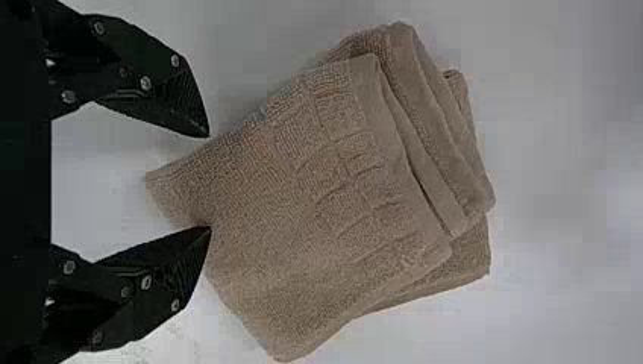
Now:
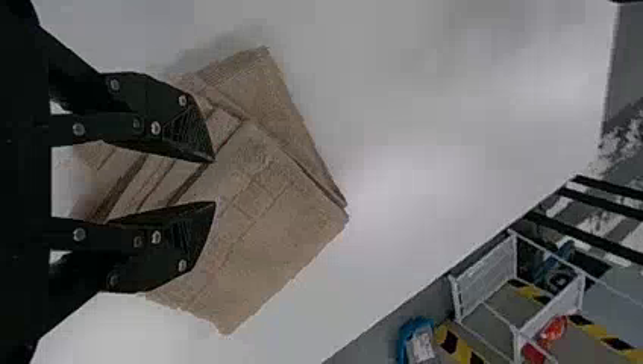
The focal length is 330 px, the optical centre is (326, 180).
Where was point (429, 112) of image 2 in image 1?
[480, 305]
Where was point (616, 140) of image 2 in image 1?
out of view
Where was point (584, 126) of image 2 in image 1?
out of view
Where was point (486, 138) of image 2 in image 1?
[550, 340]
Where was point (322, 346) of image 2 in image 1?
out of view
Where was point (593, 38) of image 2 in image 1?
out of view
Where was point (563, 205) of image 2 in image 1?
out of view
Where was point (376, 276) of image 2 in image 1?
out of view
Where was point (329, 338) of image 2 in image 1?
out of view
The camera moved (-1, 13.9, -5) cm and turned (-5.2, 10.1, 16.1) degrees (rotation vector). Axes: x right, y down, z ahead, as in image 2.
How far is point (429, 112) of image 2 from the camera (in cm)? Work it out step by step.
In image 1: (480, 305)
Lens distortion: small
Without the rotation = (480, 305) rotated by (5.2, -10.1, -16.1) degrees = (433, 230)
Shift in y = 230 − 112 = 118 px
Pixels from centre = 230 − 180 = 50 px
Depth = (focal length × move down − pixels from centre × move ahead) / shift = (330 × 13.9 − 50 × (-5)) / 118 = (4587 − (-250)) / 118 = 4837 / 118 = 41.0 cm
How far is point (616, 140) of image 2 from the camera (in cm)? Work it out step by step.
In image 1: out of view, so can't triangulate
Estimated depth ≈ 253.3 cm
